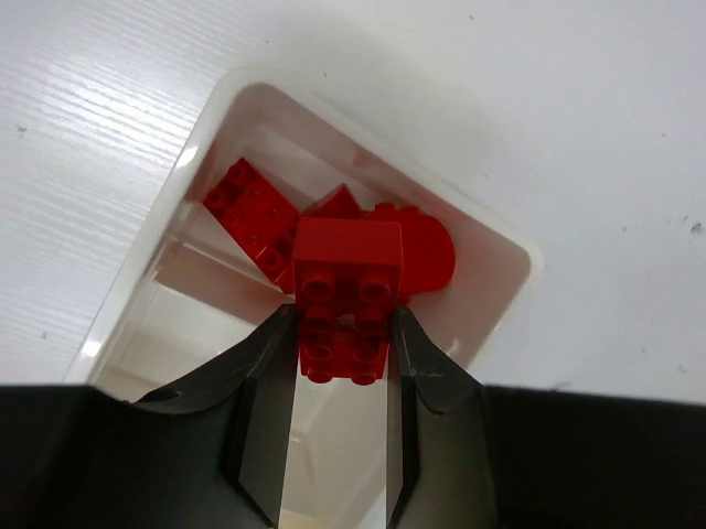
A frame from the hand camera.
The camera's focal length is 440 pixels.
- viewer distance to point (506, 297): 18.3 cm
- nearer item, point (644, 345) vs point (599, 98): Point (599, 98)
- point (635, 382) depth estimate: 34.3 cm
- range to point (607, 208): 28.7 cm
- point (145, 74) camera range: 20.7 cm
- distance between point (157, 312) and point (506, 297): 18.2 cm
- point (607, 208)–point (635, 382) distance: 15.4 cm
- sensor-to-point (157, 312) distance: 23.7 cm
